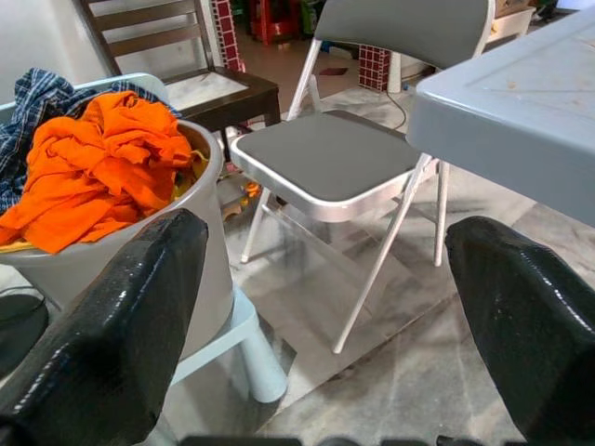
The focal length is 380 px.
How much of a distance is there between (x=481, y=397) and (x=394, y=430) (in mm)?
204

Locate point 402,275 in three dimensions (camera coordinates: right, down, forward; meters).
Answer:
(0.294, 0.160, 1.058)

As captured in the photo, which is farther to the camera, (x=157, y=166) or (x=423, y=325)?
(x=423, y=325)

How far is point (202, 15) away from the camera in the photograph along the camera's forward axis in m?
1.271

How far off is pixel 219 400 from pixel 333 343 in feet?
0.974

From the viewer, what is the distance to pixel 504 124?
23.1cm

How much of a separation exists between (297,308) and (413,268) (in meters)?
0.353

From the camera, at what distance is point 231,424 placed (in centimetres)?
80.9

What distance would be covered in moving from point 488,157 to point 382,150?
609mm

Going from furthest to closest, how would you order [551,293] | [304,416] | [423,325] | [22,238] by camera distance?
[423,325]
[304,416]
[22,238]
[551,293]

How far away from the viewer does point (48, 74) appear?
547mm

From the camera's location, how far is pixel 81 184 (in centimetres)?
41.7

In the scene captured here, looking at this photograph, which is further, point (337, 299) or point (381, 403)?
point (337, 299)

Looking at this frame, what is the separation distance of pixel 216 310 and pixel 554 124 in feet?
1.724

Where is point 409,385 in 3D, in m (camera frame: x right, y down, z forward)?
(0.249, 0.372, 0.831)

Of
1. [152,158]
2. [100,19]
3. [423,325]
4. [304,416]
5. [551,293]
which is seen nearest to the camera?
[551,293]

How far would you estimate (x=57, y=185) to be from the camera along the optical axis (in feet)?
1.314

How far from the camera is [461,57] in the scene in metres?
0.697

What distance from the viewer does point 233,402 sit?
84.3cm

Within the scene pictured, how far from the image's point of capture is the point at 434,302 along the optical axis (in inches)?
38.58

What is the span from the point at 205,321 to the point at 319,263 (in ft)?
1.888

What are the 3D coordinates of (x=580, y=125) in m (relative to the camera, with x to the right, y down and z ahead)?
(0.160, -0.053, 0.209)

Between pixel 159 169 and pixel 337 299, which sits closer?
pixel 159 169
